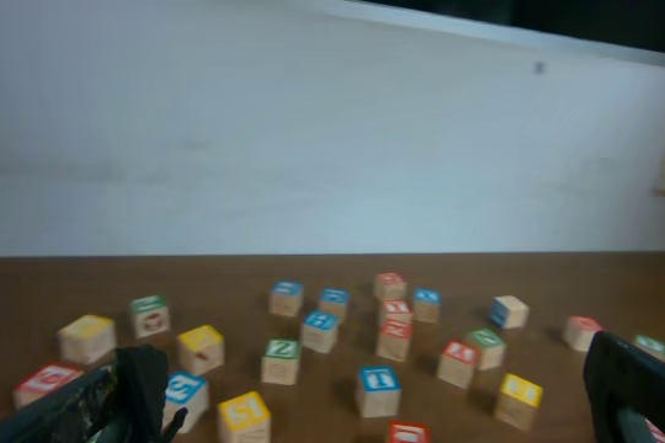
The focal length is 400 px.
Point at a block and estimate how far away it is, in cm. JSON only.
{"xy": [200, 342], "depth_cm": 37.8}
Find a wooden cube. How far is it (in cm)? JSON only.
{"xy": [520, 393], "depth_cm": 36.3}
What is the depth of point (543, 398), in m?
0.403
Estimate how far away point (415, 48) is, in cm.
59.2
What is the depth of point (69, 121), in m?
0.507
